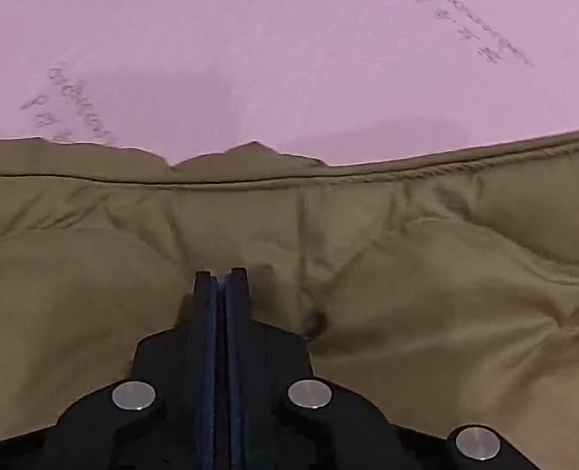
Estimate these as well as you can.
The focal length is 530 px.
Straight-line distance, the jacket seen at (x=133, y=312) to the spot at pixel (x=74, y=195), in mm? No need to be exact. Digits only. 45
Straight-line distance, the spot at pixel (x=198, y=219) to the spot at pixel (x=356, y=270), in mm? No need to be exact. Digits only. 48
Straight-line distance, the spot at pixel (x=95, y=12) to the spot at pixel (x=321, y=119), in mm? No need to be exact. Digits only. 156
